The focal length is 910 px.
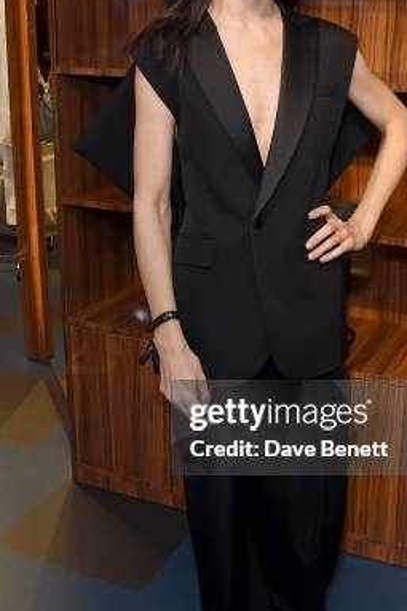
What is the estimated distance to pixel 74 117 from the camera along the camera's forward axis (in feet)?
8.97

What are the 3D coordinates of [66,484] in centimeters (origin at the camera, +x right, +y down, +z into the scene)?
(-45, 59, 307)

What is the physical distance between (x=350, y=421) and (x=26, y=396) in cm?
172

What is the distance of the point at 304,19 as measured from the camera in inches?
78.4

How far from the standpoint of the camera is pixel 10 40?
356 centimetres

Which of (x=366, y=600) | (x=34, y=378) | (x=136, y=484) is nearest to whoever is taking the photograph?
(x=366, y=600)

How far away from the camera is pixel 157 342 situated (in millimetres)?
2032

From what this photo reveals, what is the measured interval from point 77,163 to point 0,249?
2.77m

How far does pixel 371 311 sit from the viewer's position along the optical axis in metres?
2.89

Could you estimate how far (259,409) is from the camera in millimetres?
2077

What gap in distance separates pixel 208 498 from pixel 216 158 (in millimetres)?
769

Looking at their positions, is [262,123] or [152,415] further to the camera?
[152,415]

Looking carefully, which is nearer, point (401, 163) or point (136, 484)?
point (401, 163)

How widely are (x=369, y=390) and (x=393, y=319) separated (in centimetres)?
43

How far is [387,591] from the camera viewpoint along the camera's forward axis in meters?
2.53

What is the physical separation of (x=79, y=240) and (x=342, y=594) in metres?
1.31

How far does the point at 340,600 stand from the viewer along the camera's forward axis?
2488 millimetres

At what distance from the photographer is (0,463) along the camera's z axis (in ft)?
10.5

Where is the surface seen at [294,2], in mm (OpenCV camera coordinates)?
(206, -688, 2036)

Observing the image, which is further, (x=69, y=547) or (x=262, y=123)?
(x=69, y=547)

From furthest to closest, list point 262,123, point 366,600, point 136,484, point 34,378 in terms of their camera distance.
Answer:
point 34,378, point 136,484, point 366,600, point 262,123

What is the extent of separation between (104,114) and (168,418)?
3.62 feet

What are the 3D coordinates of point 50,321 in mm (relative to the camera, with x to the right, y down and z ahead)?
(-666, 68, 4022)
